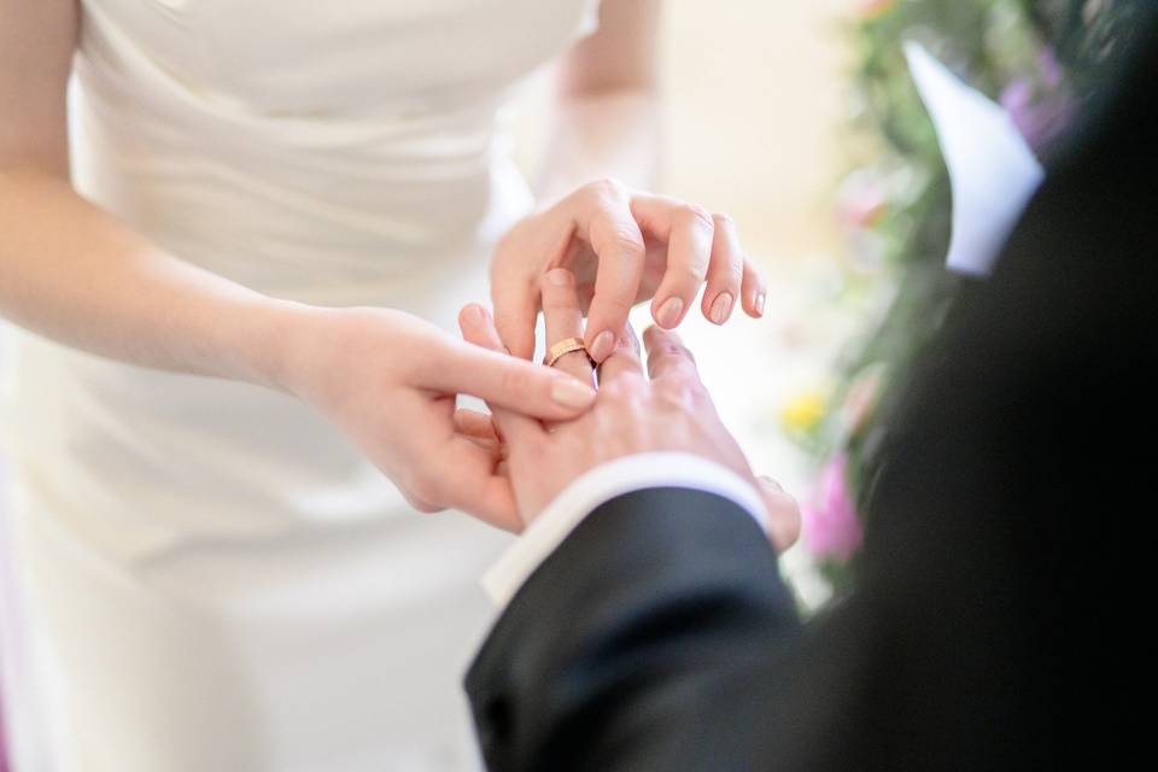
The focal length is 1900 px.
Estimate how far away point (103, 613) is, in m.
0.882
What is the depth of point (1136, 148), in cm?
42.2
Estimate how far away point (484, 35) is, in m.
0.811
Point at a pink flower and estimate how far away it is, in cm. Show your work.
Position in the image: (832, 515)
Edges: (831, 557), (834, 456)
Apparent span = sqrt((834 - 831)**2 + (557 - 456)**2) = 101 px
Real span ~ 6.3 cm
Distance from the camera = focal length * real span / apparent span = 1900 * 6.3 / 101 = 118.5 cm
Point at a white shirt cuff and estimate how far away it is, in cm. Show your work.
Position in the image: (603, 493)
Edges: (483, 578), (719, 465)
Apparent span = sqrt((719 - 483)**2 + (578 - 465)**2) = 262 px
Real span ~ 8.0 cm
Distance from the camera = focal length * real span / apparent span = 1900 * 8.0 / 262 = 58.0 cm
